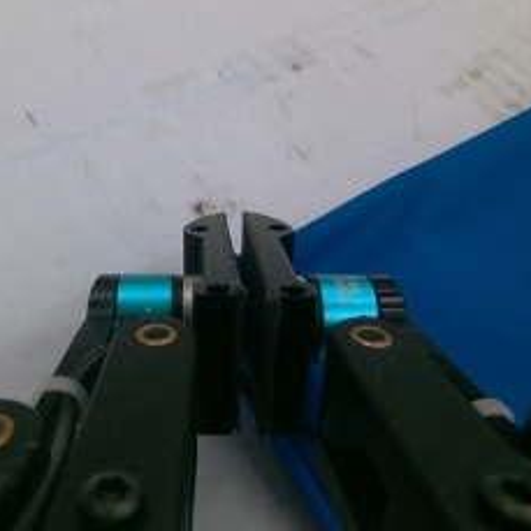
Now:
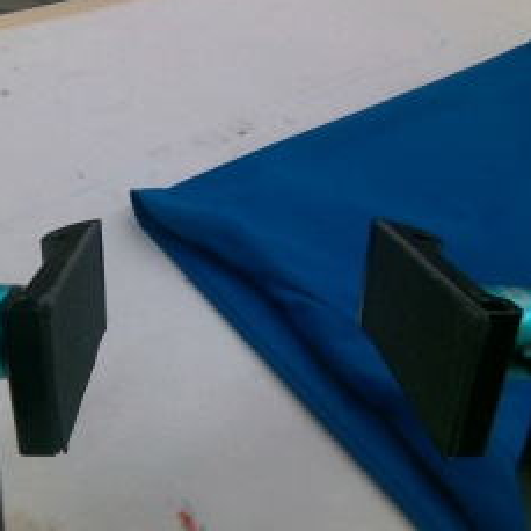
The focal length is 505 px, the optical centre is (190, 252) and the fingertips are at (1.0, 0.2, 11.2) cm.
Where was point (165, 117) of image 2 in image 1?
[178, 22]
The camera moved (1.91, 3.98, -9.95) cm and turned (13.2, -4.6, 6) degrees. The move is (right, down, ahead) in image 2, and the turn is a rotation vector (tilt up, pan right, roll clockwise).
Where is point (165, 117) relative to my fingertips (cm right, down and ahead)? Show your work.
In image 1: (178, 22)
Lens distortion: small
Without the rotation = (178, 22) rotated by (-13.2, 4.6, -6) degrees = (202, 151)
Shift in x = 202 - 165 = 37 px
Pixels from centre = 202 - 190 = 12 px
Depth = (focal length · move right - pixels from centre · move ahead) / shift = (505 · 1.91 - 12 · (-9.95)) / 37 = (964.55 - (-119.4)) / 37 = 1083.95 / 37 = 29.3 cm
Right of the camera = (x - centre x) · depth / focal length = (165 - 190) · 29.3 / 505 = -1.5 cm
Down from the camera = (y - centre y) · depth / focal length = (117 - 252) · 29.3 / 505 = -7.8 cm
Offset = (right, down, depth) - fingertips = (-1.5, -7.8, 29.3) - (1.0, 0.2, 11.2) = (-2.5, -8.0, 18.1) cm
Between the fingers? no
